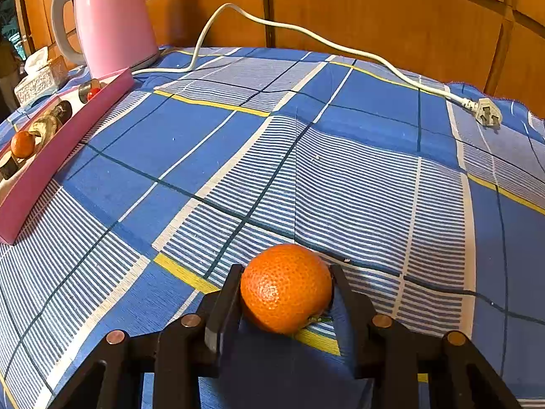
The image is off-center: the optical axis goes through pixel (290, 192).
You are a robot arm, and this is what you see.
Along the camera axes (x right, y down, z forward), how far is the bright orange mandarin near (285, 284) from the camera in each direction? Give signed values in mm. (0, 29, 91)
